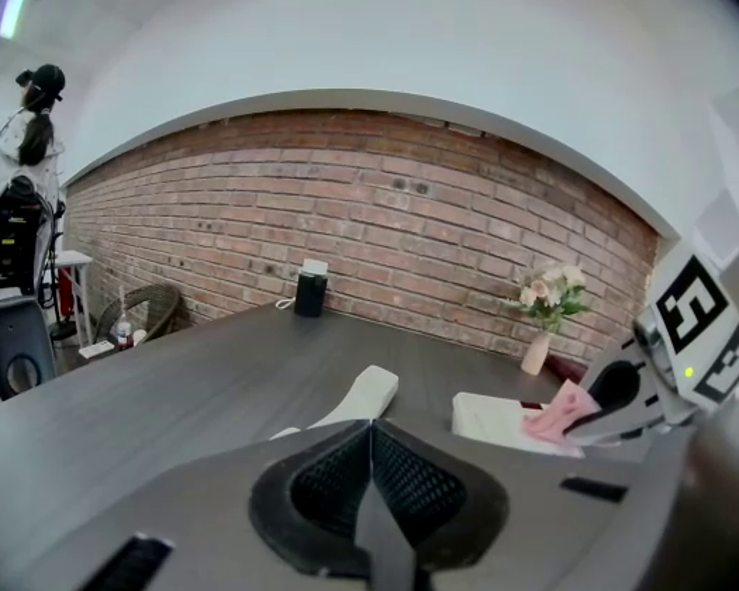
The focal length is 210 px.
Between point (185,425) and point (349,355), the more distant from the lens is point (349,355).
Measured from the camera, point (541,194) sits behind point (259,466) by 502 mm.
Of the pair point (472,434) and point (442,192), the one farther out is point (442,192).
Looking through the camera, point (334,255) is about 683 mm away.
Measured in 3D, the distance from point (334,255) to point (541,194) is 717 mm.
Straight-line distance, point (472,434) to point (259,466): 193 mm.
